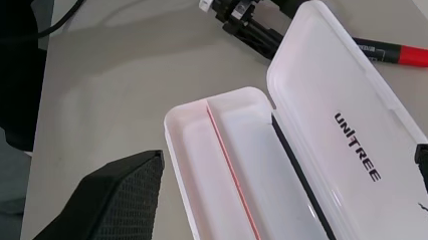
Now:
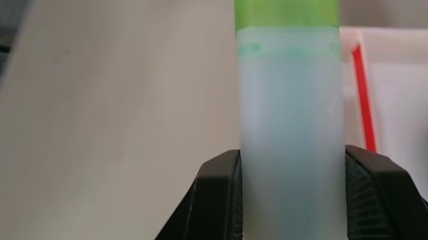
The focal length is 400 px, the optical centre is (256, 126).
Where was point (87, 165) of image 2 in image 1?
hidden
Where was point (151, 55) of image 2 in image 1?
[102, 147]
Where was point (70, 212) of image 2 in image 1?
hidden
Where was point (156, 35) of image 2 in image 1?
[102, 137]
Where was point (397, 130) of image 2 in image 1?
[240, 141]
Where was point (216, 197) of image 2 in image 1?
on the gripper
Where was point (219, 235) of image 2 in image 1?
on the gripper
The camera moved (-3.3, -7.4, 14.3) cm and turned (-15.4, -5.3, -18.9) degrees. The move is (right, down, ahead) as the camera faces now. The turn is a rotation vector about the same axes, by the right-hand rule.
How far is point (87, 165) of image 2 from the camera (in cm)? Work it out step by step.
In image 1: hidden, so can't triangulate
Depth: about 16.4 cm
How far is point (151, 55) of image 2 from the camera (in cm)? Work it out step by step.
In image 1: (102, 147)
Lens distortion: small
Corrected for the turn = (102, 147) rotated by (15.4, 5.3, 18.9) degrees = (157, -5)
Parallax in y = -5 - 55 = -60 px
Pixels from centre = -5 - 126 = -131 px
Depth = (focal length * move down - pixels from centre * move ahead) / parallax = (400 * (-7.4) - (-131) * 14.3) / (-60) = (-2960 - (-1873.3)) / (-60) = -1086.7 / (-60) = 18.1 cm
